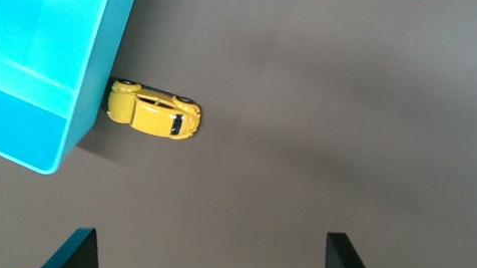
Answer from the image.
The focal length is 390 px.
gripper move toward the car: Left: 3.1 inches; up: 1.3 inches; forward: 10.2 inches.
